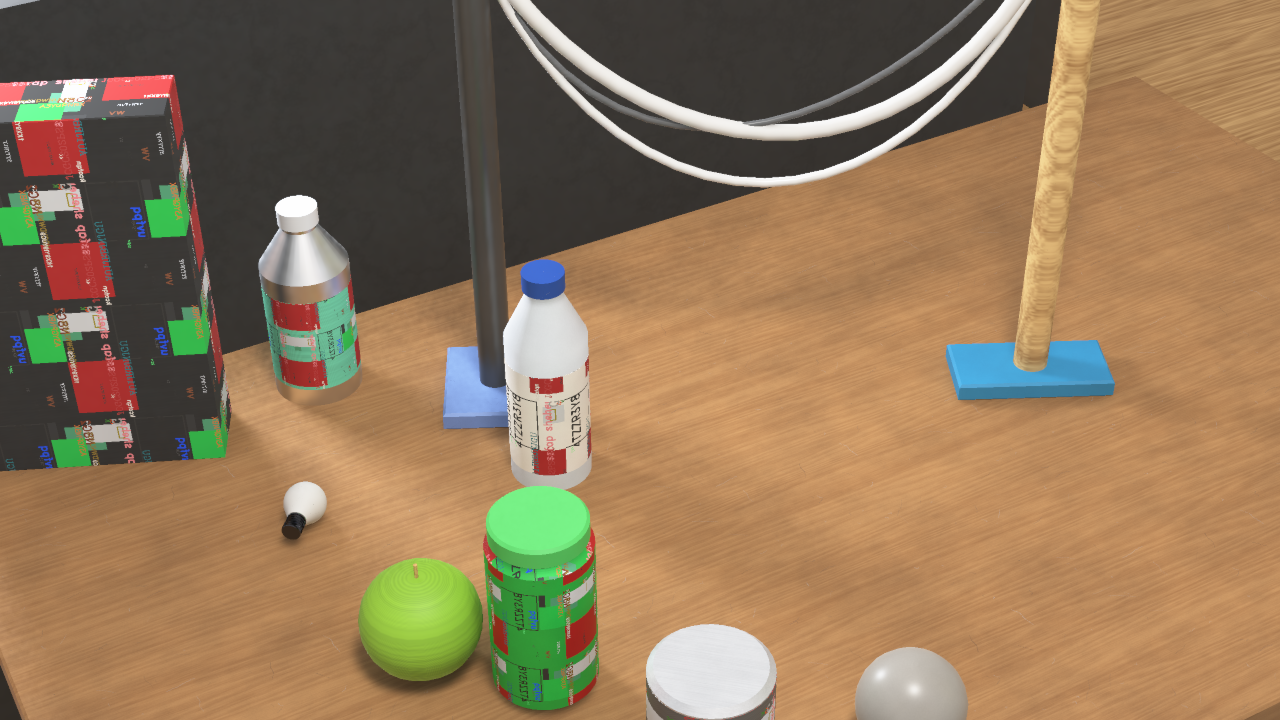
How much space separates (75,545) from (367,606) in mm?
262

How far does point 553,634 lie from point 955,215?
26.67 inches

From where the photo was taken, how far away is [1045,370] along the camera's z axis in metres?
1.447

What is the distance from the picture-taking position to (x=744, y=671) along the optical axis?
1.062 meters

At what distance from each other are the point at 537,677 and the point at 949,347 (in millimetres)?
481

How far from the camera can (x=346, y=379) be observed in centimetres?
144.3

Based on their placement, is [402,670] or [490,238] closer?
[402,670]

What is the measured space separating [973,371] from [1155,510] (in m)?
0.183

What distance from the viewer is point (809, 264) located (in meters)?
1.596

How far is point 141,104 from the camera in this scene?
4.052 ft

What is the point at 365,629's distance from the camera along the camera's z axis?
1181 millimetres

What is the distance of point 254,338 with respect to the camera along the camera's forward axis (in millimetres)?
1714

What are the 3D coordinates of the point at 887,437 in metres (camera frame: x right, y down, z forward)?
(0.184, 0.058, 1.406)

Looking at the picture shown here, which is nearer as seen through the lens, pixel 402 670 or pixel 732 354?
pixel 402 670

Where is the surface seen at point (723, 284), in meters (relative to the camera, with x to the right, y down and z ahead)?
(0.070, -0.063, 1.573)

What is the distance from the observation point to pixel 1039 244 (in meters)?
1.381

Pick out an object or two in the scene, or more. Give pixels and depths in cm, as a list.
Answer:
- jar (542, 597): 112.3 cm

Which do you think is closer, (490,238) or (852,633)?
(852,633)
